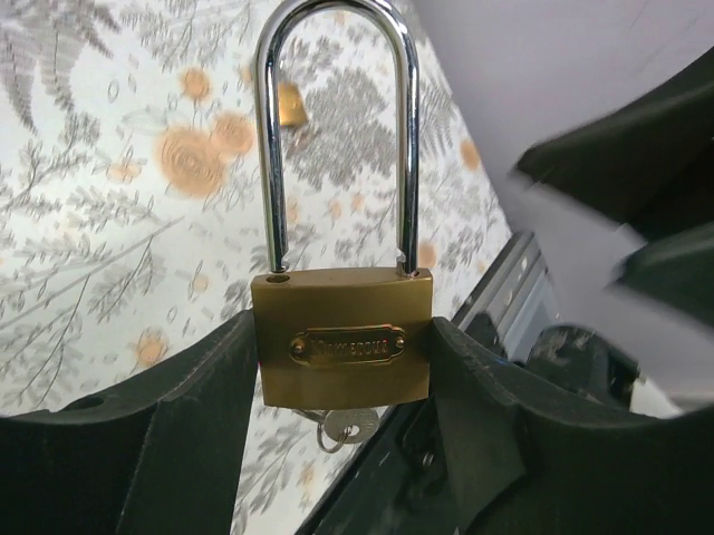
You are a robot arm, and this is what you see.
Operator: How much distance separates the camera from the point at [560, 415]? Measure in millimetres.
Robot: Looks like 67 millimetres.
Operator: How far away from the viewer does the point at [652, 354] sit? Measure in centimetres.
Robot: Looks like 59.9 centimetres.
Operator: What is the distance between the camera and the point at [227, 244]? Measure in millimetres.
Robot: 283 millimetres.
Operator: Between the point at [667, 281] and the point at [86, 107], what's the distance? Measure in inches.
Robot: Roughly 10.8 inches.
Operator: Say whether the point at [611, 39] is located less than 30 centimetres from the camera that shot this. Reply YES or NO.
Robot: NO
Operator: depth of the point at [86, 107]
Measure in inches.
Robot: The depth is 9.3 inches.
